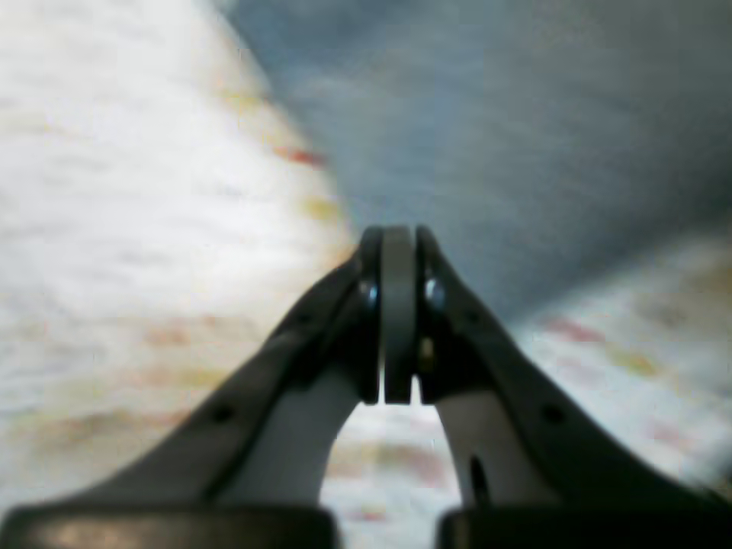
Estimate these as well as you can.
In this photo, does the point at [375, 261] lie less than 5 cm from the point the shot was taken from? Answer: no
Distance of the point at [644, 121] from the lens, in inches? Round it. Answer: around 7 in
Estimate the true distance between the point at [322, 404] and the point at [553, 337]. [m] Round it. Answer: around 0.13 m
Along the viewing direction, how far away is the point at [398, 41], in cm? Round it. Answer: around 19 cm
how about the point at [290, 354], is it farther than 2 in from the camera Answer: yes
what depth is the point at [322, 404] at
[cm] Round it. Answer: around 9 cm
